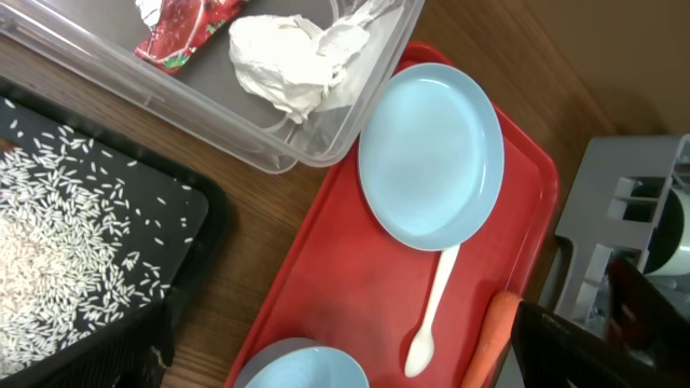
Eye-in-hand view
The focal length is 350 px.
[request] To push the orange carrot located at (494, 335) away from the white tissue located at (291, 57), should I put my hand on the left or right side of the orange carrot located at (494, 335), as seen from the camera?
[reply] Left
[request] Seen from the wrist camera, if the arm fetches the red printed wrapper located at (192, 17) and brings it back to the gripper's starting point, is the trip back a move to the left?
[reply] No
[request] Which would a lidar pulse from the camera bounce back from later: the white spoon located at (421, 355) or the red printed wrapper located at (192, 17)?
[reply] The white spoon
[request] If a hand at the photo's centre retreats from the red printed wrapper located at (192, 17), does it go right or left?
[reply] Right
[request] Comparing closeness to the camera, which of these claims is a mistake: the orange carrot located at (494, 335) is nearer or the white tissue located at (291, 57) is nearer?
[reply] The orange carrot is nearer
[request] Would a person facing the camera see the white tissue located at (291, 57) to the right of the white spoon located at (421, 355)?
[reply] Yes
